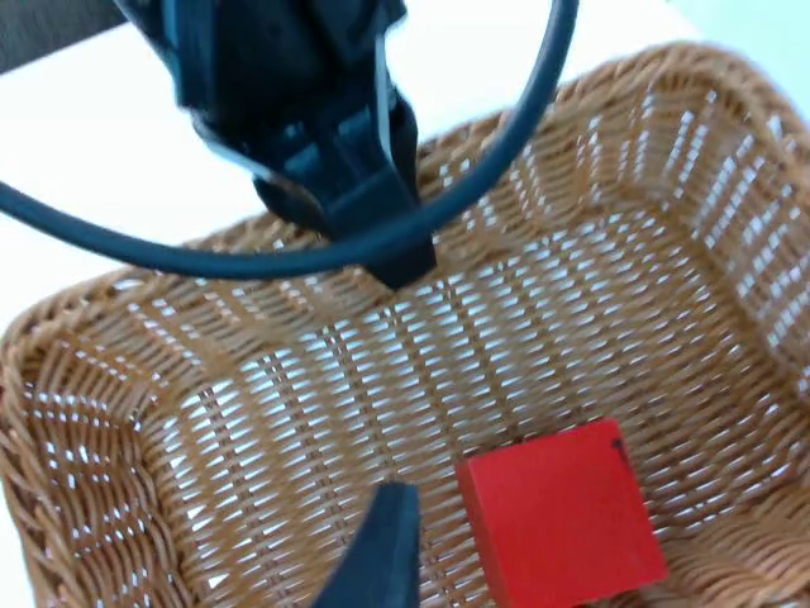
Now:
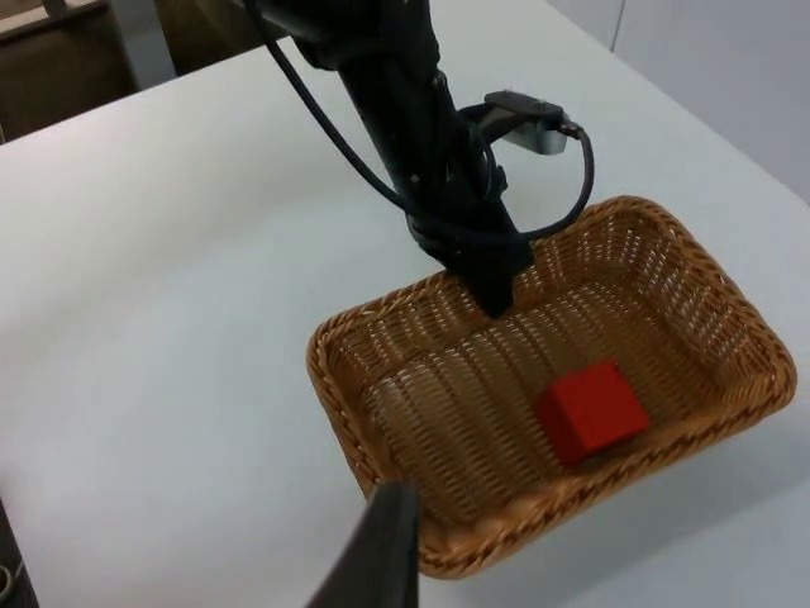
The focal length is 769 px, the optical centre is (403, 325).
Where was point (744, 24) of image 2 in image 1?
out of view
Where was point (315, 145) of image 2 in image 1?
hidden
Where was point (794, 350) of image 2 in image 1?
out of view
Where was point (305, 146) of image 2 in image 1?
hidden
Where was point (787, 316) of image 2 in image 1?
out of view
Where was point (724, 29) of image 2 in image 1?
out of view
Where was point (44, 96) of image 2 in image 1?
out of view
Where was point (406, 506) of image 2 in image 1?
on the gripper
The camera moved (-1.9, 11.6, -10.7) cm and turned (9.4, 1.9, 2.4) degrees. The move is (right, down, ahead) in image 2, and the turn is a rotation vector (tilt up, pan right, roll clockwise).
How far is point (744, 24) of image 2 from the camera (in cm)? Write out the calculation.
In image 1: out of view, so can't triangulate
Estimated depth ≈ 66.0 cm
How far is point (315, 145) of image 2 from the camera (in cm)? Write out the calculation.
In image 1: hidden, so can't triangulate
Estimated depth ≈ 73.7 cm
